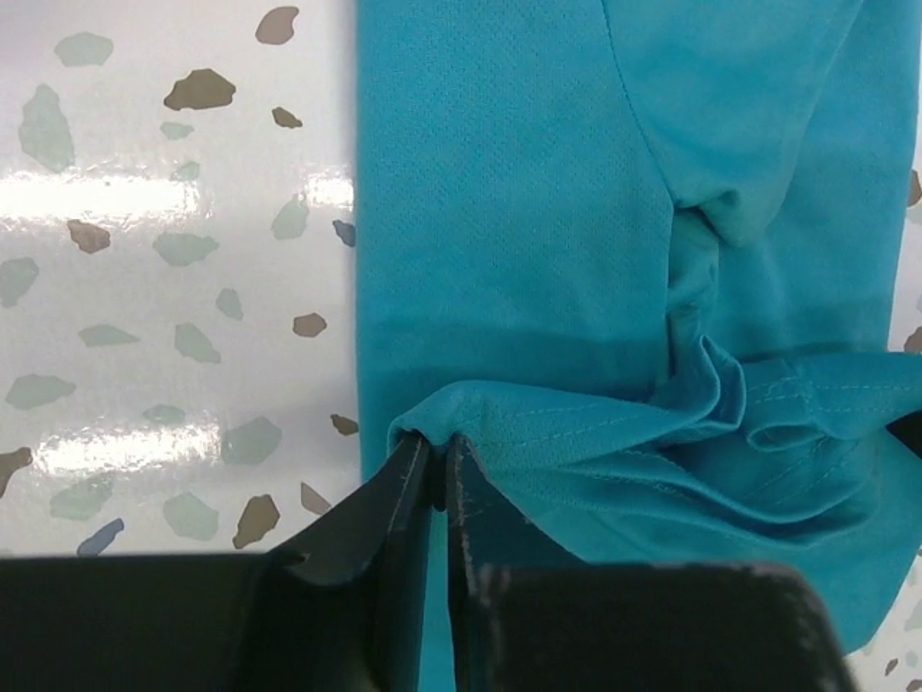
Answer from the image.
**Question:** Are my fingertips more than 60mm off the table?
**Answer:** No

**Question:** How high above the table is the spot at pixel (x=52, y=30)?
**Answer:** 0mm

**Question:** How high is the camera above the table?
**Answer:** 185mm

